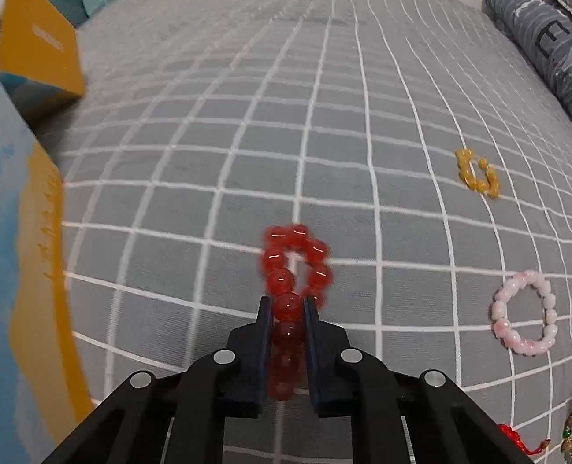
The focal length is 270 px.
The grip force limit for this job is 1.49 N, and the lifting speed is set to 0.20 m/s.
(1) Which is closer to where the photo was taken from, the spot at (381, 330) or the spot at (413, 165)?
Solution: The spot at (381, 330) is nearer.
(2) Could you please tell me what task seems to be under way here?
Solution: Picking up a red beaded loop
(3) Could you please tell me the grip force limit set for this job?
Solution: The grip force limit is 1.49 N.
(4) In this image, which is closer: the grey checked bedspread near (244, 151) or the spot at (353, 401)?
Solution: The spot at (353, 401).
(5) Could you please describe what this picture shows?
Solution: A black two-fingered gripper is positioned at a loop of red beads on a grey cloth with white grid lines, with other small beaded loops to the right and a blue and yellow-orange object at the left edge.
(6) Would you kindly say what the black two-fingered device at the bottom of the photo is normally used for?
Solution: It is normally used for grasping and holding objects.
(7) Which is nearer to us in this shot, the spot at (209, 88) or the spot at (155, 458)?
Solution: The spot at (155, 458) is in front.
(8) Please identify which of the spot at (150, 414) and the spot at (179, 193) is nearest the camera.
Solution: The spot at (150, 414) is in front.
